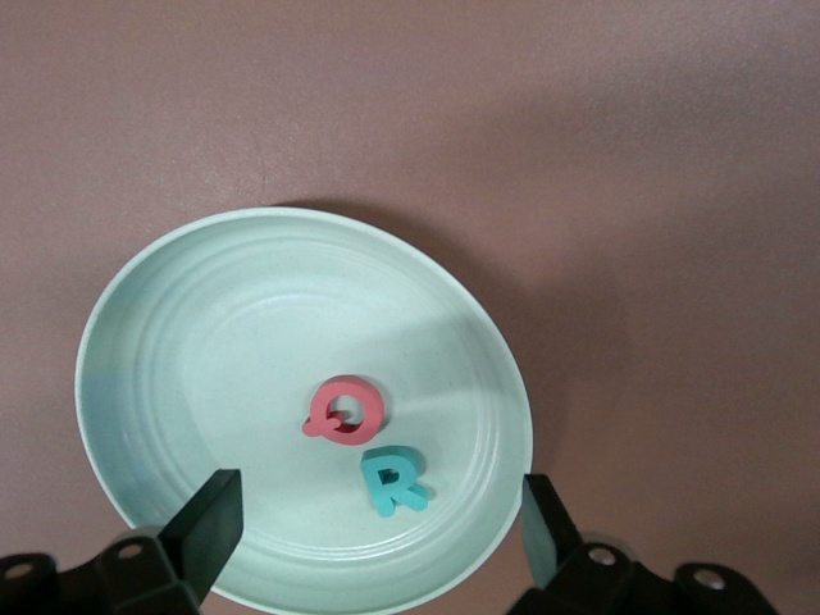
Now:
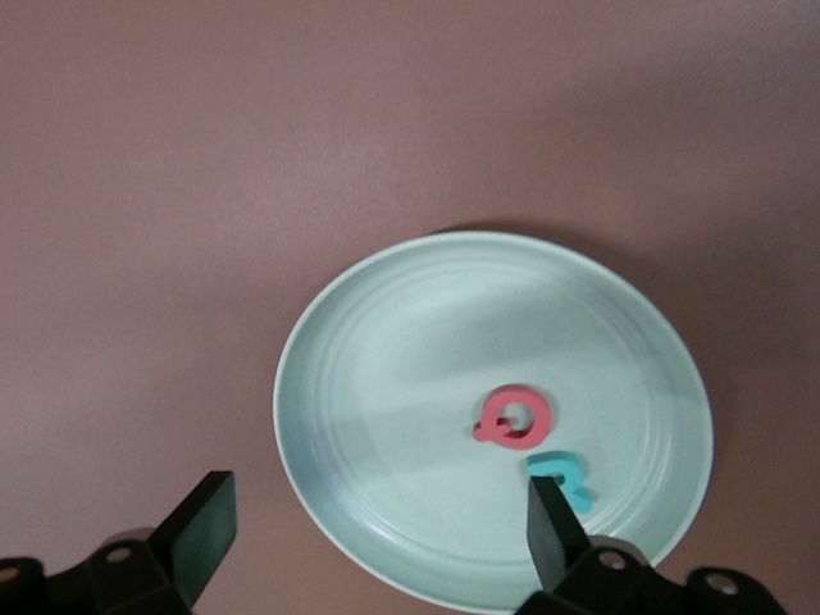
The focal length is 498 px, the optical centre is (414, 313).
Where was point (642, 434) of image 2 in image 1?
[476, 430]
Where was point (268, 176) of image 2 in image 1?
[76, 128]
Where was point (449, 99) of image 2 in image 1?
[278, 59]
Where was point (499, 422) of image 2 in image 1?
[330, 415]
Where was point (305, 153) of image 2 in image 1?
[119, 105]
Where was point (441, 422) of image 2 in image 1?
[273, 413]
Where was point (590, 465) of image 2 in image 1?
[426, 461]
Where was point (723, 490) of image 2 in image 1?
[556, 487]
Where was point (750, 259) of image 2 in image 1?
[581, 254]
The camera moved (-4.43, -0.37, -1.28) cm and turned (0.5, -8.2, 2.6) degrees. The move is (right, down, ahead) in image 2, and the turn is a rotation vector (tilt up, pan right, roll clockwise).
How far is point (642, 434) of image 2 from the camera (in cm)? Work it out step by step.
In image 1: (476, 430)
Lens distortion: small
With the camera's turn undone = (476, 430) rotated by (-0.5, 8.2, -2.6) degrees = (556, 433)
Shift in x = 556 - 642 = -86 px
Pixels from centre = 556 - 414 = 142 px
Depth = (focal length * move right - pixels from centre * move ahead) / shift = (498 * (-4.43) - 142 * (-1.28)) / (-86) = (-2206.14 - (-181.76)) / (-86) = -2024.38 / (-86) = 23.5 cm
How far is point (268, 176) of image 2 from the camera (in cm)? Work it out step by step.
In image 1: (76, 128)
Lens distortion: small
With the camera's turn undone = (76, 128) rotated by (-0.5, 8.2, -2.6) degrees = (165, 160)
Shift in x = 165 - 268 = -103 px
Pixels from centre = 165 - 414 = -249 px
Depth = (focal length * move right - pixels from centre * move ahead) / shift = (498 * (-4.43) - (-249) * (-1.28)) / (-103) = (-2206.14 - 318.72) / (-103) = -2524.86 / (-103) = 24.5 cm
